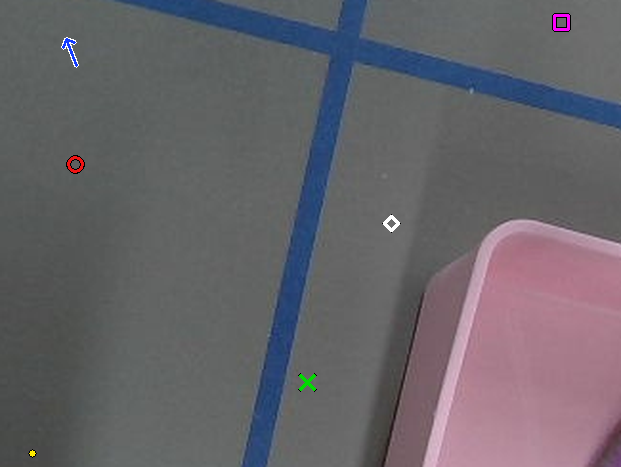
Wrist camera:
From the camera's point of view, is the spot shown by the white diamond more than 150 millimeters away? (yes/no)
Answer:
Yes
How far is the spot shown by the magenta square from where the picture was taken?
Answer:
391 millimeters
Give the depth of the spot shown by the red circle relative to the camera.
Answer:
364 millimeters
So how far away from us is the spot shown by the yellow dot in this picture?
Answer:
352 millimeters
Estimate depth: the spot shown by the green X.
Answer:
366 millimeters
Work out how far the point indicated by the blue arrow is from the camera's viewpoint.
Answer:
368 millimeters
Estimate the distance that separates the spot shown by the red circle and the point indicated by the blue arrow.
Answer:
50 millimeters
